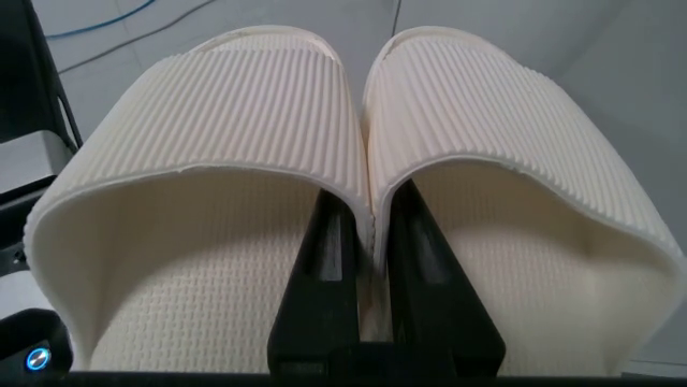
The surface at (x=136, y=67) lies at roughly 78.7 cm from the camera.
